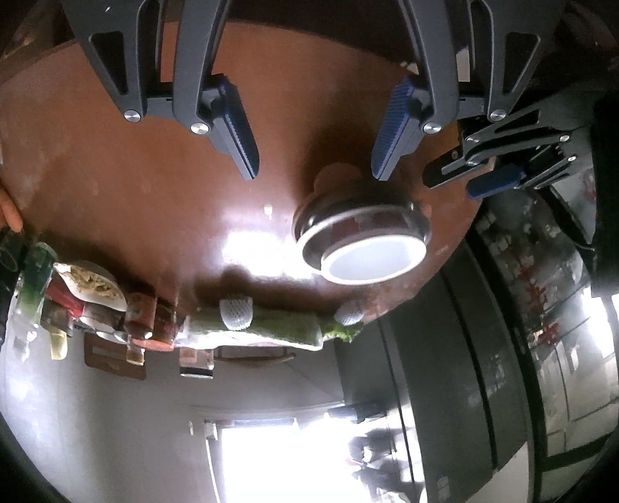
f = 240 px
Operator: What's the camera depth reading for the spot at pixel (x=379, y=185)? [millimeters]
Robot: In this image, the depth of the spot at pixel (x=379, y=185) is roughly 204mm.
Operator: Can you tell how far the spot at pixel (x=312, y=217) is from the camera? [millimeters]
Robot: The spot at pixel (x=312, y=217) lies at roughly 222mm from the camera.
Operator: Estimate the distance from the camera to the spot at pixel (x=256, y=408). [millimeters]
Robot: The camera depth at the spot at pixel (x=256, y=408) is 1169mm.
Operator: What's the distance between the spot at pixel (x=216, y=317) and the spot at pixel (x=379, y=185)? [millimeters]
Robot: The spot at pixel (x=216, y=317) and the spot at pixel (x=379, y=185) sit about 382mm from each other.
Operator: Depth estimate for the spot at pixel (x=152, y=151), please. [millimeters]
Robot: In this image, the depth of the spot at pixel (x=152, y=151) is roughly 189mm.
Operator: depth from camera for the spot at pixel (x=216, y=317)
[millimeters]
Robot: The spot at pixel (x=216, y=317) appears at a camera distance of 431mm.
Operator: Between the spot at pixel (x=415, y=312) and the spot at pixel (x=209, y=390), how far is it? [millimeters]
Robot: The direct distance between the spot at pixel (x=209, y=390) and the spot at pixel (x=415, y=312) works out to 1204mm.
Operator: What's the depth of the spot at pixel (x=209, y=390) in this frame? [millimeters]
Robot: In this image, the depth of the spot at pixel (x=209, y=390) is roughly 1141mm.
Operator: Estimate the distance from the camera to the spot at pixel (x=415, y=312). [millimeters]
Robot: Relative to the camera, the spot at pixel (x=415, y=312) sits at a depth of 1024mm.
